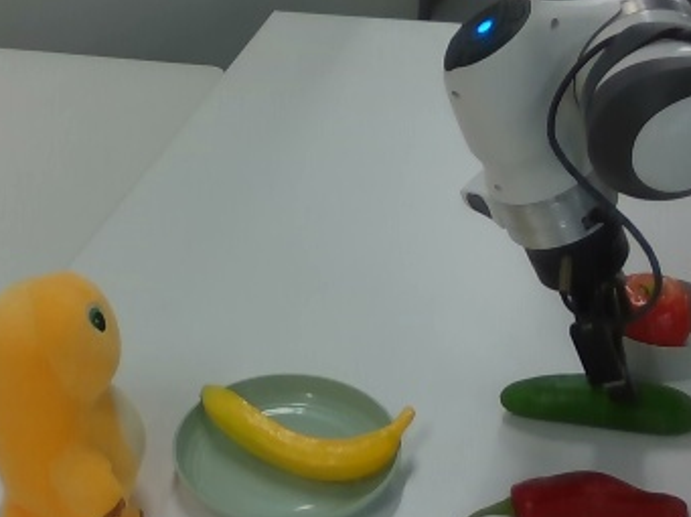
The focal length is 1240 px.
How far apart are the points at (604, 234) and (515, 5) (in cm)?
19.6
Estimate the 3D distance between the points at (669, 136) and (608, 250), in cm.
18.7
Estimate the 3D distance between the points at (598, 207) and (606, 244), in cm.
4.0
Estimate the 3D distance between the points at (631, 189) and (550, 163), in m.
0.086
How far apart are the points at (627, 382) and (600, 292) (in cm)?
8.6
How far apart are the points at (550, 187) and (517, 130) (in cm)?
5.7
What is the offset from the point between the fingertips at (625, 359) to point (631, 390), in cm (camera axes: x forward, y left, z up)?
-4.4, 1.0, -2.5
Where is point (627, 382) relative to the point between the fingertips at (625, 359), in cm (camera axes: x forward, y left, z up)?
-4.9, 1.5, -1.8
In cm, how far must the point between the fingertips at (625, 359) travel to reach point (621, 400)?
5.7
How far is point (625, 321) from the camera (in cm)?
109.5
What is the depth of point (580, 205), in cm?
92.2
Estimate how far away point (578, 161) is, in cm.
90.9
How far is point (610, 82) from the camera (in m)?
0.815
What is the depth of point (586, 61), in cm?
86.0
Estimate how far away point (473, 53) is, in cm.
86.6
